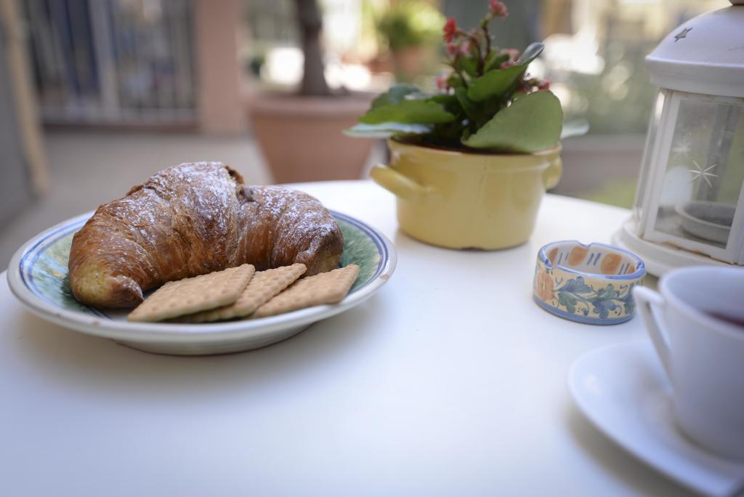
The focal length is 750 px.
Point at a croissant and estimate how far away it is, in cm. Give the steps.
Position in the image: (196, 234)
Edges: (71, 251), (330, 216)
Apparent size = sqrt((330 - 71)**2 + (251 - 216)**2) = 261 px
Physical size ~ 15.3 cm
Distance from the camera = focal length * physical size / apparent size = 750 * 15.3 / 261 = 44.0 cm
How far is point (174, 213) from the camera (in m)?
0.442
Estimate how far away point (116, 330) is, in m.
0.347
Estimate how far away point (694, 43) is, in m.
0.424
